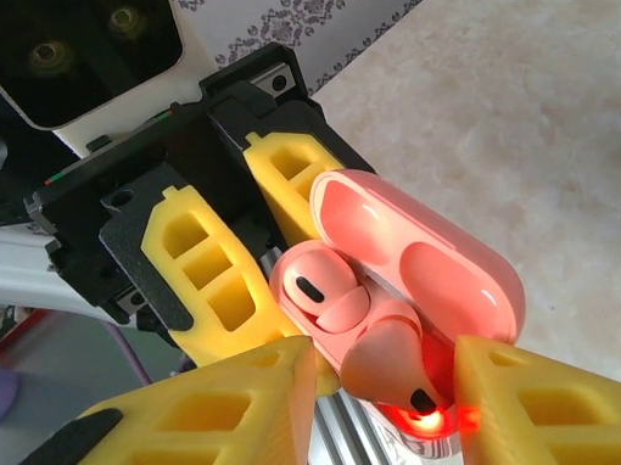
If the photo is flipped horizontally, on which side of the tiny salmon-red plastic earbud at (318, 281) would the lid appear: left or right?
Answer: left
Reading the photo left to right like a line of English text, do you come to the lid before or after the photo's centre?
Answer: after
